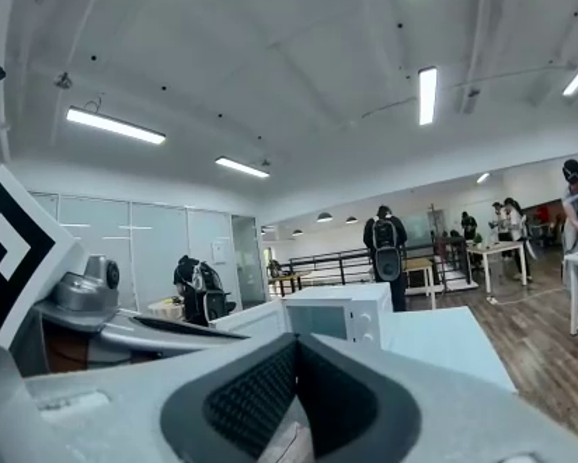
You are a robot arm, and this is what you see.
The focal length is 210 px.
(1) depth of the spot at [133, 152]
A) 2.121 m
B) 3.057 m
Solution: B
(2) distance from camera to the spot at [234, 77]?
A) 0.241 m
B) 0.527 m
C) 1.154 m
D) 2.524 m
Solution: D
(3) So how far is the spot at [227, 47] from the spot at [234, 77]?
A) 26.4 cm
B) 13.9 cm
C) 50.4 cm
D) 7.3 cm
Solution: C
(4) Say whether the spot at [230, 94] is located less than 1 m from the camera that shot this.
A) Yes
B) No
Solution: B
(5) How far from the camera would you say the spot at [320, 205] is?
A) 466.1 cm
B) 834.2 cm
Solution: A
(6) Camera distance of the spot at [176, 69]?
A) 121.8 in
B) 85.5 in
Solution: B
